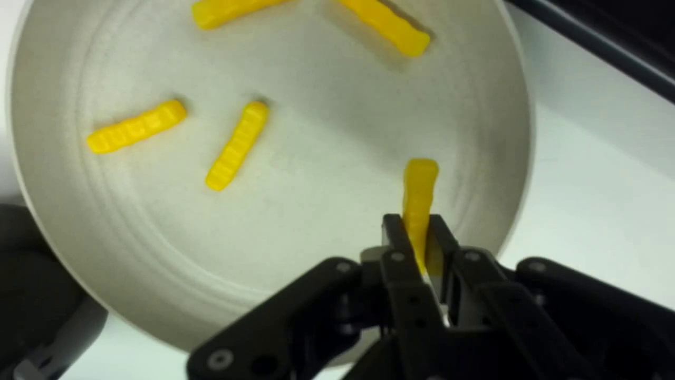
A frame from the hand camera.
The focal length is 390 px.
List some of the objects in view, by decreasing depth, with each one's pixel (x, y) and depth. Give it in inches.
white round plate: [139, 226]; 8.9 in
black plastic object: [47, 321]; 7.6 in

